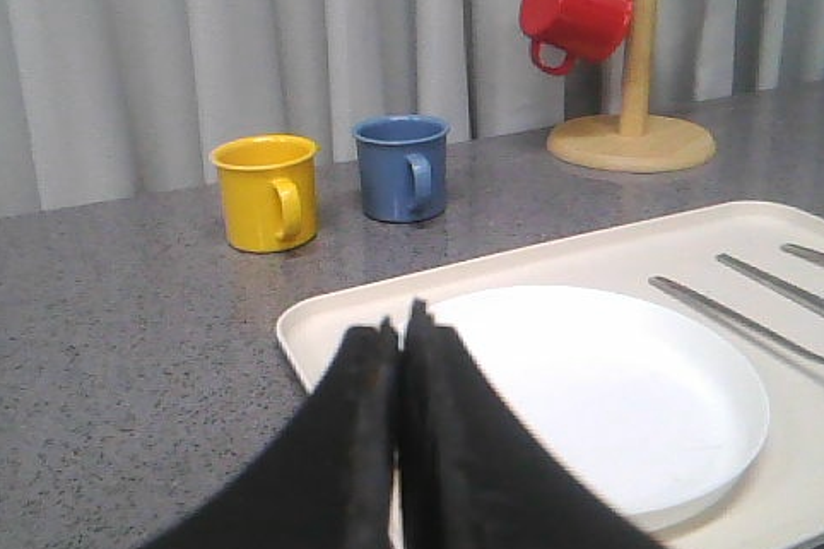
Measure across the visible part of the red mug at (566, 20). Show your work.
Actual span ~ 9.3 cm
Endpoints: (521, 8), (625, 37)
Span in the image = sqrt((625 - 521)**2 + (37 - 8)**2) = 108 px
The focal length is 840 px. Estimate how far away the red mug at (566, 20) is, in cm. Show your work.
Depth = focal length * actual span / span in the image = 840 * 9.3 / 108 = 72.3 cm
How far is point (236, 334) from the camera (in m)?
0.499
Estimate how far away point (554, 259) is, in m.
0.565
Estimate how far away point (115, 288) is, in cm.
56.5
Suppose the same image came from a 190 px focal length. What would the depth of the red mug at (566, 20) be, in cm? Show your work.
Depth = focal length * actual span / span in the image = 190 * 9.3 / 108 = 16.4 cm
